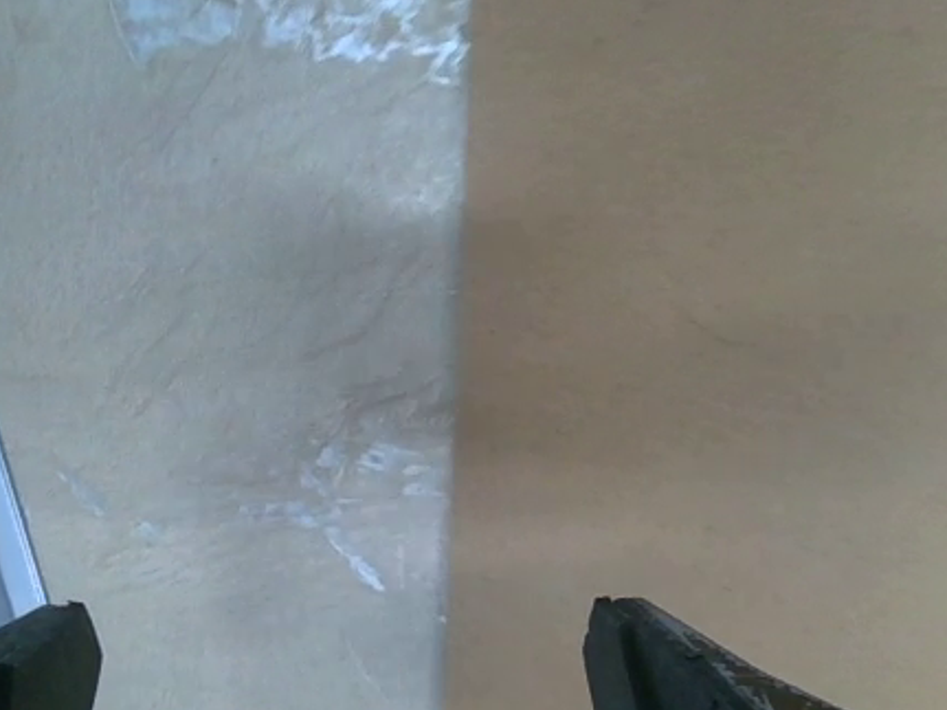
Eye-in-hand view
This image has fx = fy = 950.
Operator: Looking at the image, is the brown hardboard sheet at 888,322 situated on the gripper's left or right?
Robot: I'm going with right.
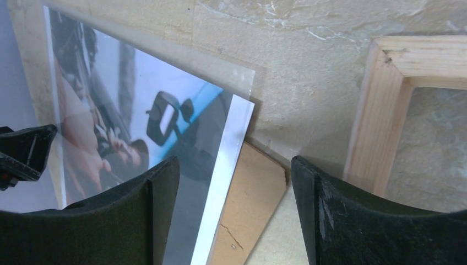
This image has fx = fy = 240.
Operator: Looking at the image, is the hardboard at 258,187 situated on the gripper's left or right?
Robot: I'm going with right.
